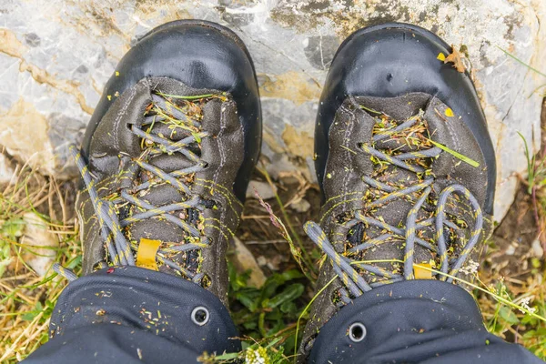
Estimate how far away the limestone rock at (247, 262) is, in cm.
68.1
